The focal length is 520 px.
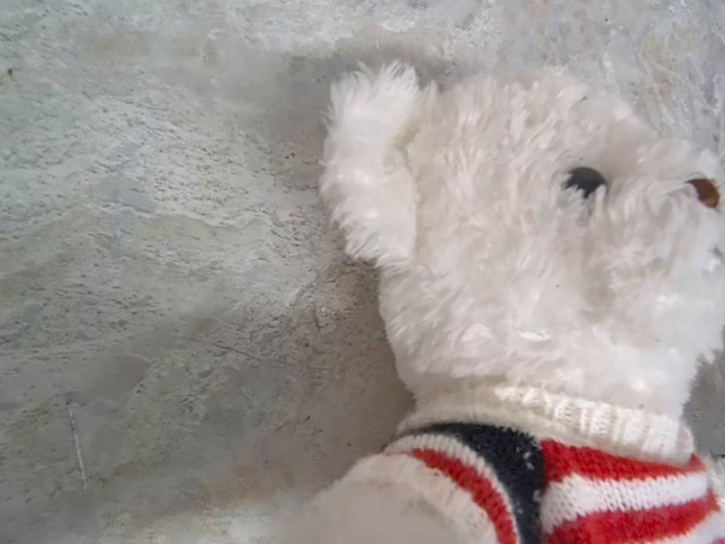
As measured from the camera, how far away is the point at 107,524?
0.503 ft

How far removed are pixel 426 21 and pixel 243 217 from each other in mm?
128

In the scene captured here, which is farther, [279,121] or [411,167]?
[279,121]

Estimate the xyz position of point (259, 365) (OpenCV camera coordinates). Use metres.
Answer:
(-0.036, 0.031, 0.181)

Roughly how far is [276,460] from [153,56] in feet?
0.455

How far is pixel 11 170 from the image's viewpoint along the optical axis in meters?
0.165

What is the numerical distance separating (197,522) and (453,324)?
3.95 inches

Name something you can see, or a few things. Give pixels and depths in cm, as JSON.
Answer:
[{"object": "red-and-white striped sweater", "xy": [630, 532], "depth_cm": 12.4}]

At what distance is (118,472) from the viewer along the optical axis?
15.8 centimetres

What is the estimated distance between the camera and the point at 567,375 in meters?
0.138

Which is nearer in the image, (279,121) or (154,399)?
(154,399)

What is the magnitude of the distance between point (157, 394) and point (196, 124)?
0.089 meters

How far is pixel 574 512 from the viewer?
0.119m

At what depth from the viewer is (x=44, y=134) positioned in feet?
0.562

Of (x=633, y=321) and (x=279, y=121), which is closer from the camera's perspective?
(x=633, y=321)

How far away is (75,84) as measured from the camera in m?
0.179

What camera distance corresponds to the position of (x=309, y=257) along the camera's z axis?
0.648 feet

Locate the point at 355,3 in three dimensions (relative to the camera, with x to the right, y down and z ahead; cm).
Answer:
(-0.3, -10.7, 23.2)
